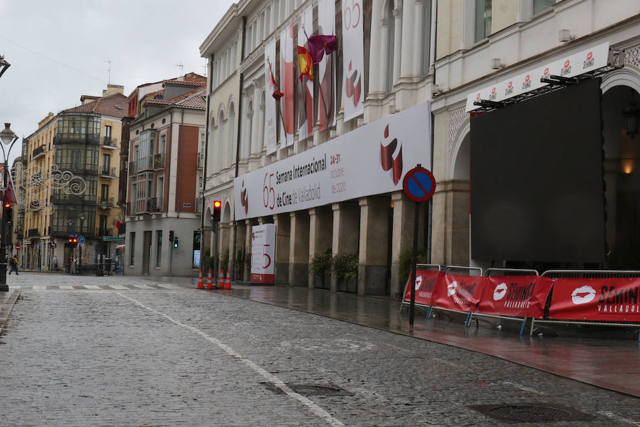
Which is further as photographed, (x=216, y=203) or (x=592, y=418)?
(x=216, y=203)

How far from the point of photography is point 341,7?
3385 cm

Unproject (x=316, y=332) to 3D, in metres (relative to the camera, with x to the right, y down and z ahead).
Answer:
(-0.06, 2.01, 14.96)

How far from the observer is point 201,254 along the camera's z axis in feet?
169

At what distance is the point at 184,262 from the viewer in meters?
67.0

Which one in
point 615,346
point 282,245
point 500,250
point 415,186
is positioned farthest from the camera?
point 282,245

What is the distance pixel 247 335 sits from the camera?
13.9 metres

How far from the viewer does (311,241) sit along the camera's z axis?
1423 inches

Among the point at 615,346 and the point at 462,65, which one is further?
the point at 462,65

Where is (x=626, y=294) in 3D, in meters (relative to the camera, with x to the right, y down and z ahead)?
(4.89, 1.28, 14.11)

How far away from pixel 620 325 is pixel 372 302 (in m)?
11.3

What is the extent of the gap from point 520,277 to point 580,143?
2.89m

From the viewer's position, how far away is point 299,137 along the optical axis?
125ft

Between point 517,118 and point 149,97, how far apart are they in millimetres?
61774

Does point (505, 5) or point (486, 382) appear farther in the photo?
point (505, 5)

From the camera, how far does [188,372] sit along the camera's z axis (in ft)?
31.4

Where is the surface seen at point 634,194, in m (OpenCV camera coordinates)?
(7.25, -0.44, 20.34)

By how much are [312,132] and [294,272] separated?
6072 mm

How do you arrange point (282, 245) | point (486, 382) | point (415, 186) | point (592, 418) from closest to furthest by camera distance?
point (592, 418), point (486, 382), point (415, 186), point (282, 245)

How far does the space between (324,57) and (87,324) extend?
21.0 m

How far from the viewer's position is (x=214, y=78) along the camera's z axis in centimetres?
5798

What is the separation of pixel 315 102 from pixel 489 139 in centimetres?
1669

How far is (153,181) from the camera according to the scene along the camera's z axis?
72.6m
